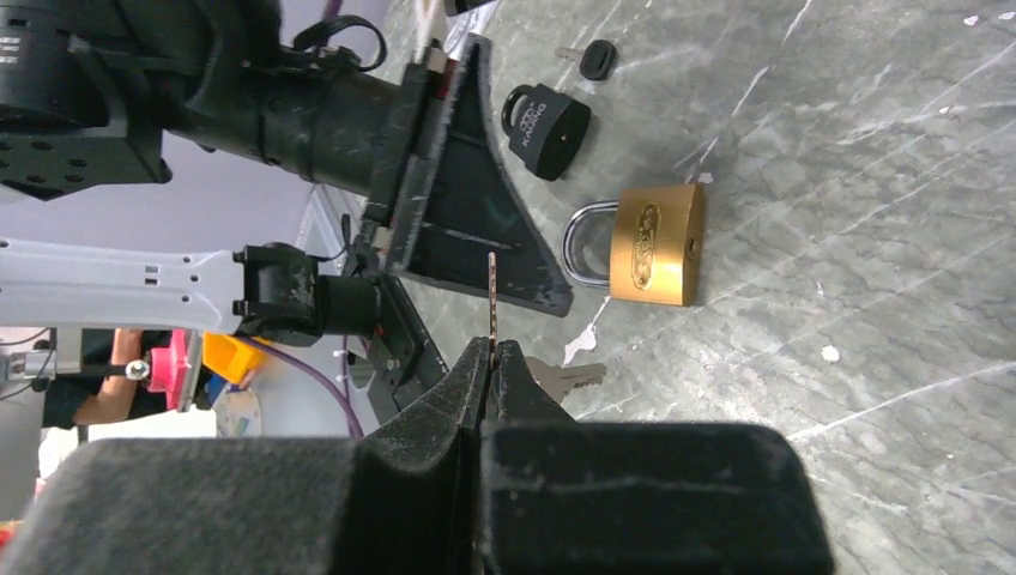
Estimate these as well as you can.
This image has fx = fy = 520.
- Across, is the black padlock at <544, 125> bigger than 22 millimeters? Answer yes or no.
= Yes
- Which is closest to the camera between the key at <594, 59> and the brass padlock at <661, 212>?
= brass padlock
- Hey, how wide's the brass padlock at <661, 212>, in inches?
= 2.6
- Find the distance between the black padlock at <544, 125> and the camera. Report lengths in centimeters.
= 35.2
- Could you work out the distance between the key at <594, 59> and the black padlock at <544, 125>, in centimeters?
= 5.7
